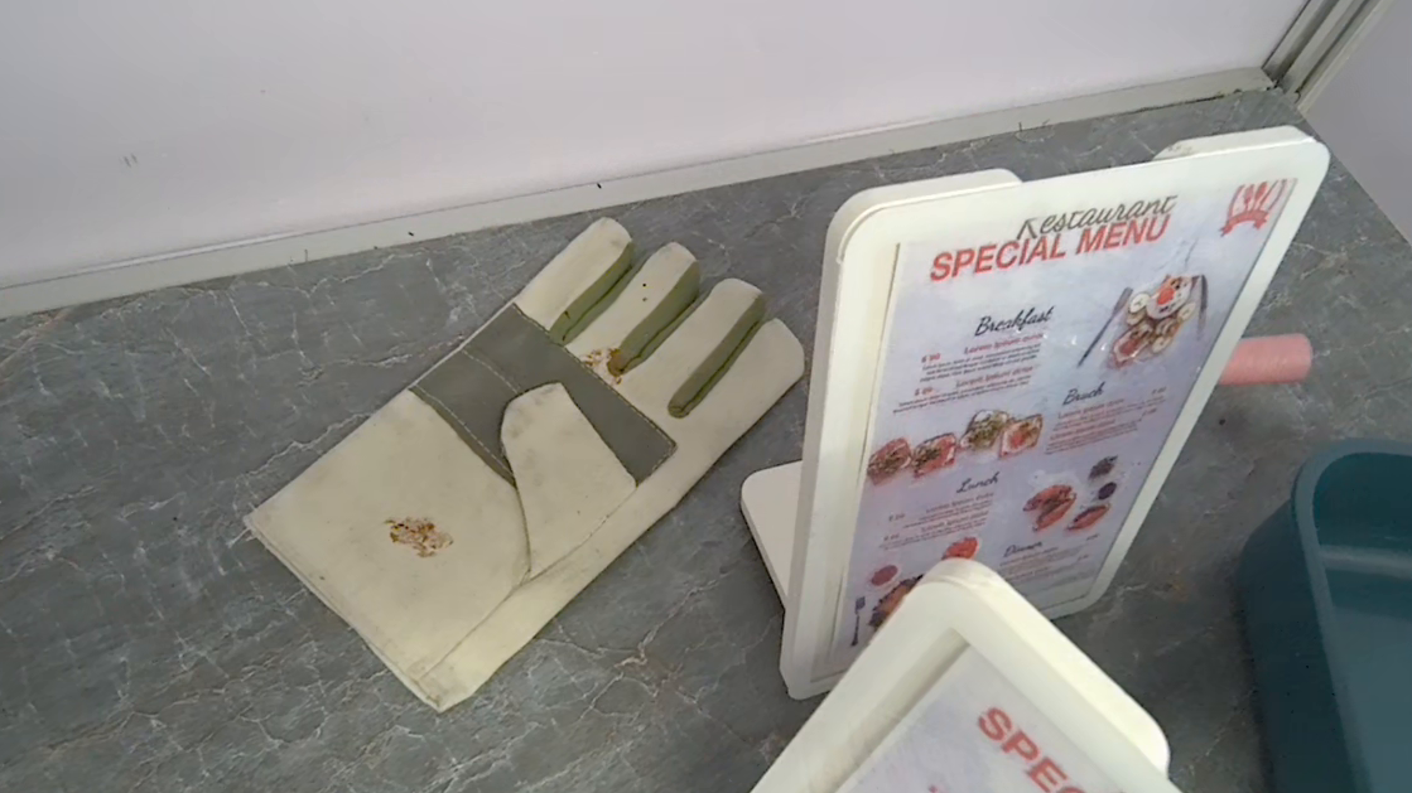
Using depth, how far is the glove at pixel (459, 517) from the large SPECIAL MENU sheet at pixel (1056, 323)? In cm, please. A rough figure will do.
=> around 27 cm
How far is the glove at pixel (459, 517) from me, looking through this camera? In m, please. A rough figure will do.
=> around 0.40 m
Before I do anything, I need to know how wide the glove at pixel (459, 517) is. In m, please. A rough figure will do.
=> around 0.13 m
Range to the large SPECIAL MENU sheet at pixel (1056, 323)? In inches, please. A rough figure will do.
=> around 11 in
